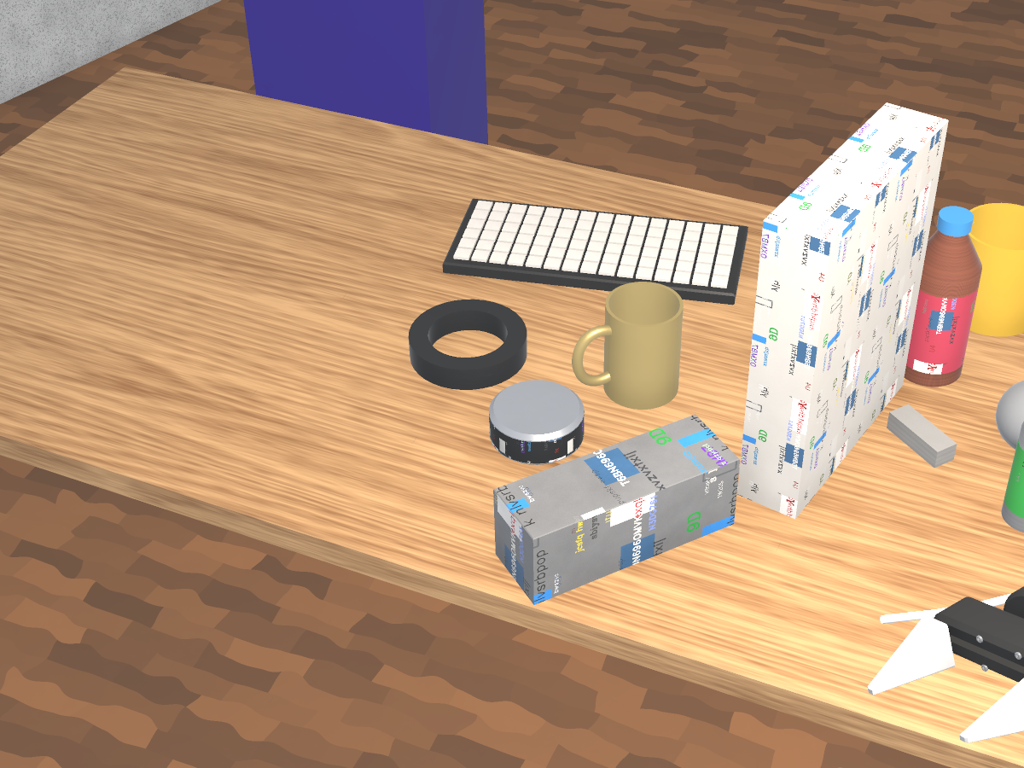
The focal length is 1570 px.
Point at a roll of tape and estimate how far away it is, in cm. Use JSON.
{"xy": [473, 367], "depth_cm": 145.8}
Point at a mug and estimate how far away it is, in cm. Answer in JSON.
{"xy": [999, 269], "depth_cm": 147.4}
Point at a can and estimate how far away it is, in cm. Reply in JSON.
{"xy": [536, 422], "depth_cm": 137.6}
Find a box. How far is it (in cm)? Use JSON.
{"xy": [614, 508], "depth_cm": 123.2}
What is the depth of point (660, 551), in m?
1.29
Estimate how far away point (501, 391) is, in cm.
141.5
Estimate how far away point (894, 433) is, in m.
1.41
